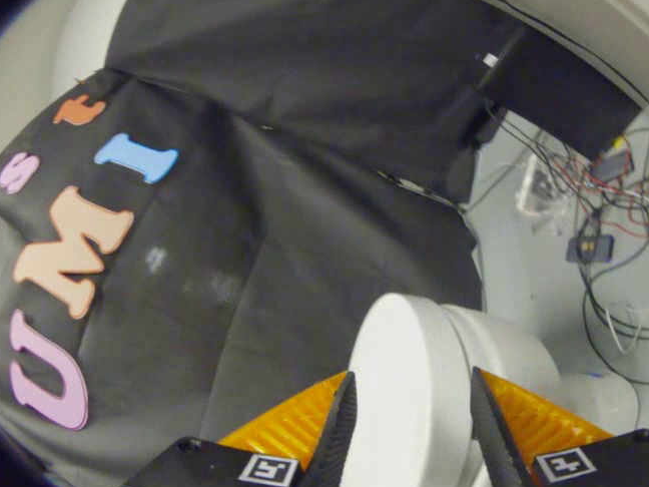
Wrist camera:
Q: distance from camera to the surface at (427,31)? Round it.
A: 0.79 m, roughly.
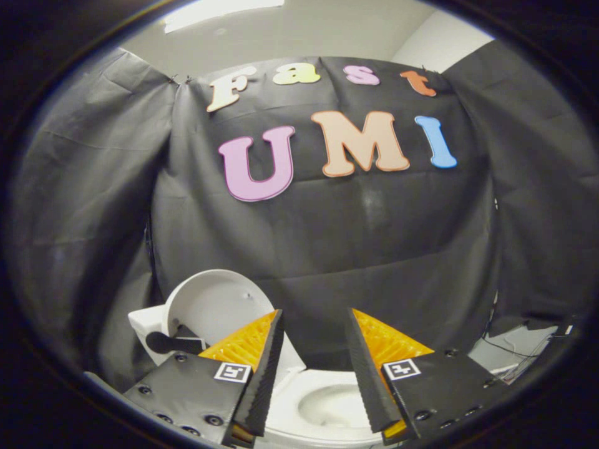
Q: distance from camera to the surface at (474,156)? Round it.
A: 0.65 m, roughly.
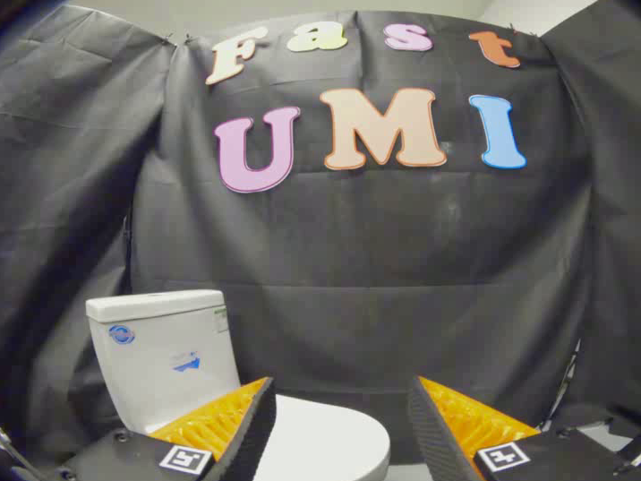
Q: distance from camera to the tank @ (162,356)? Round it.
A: 0.54 m, roughly.
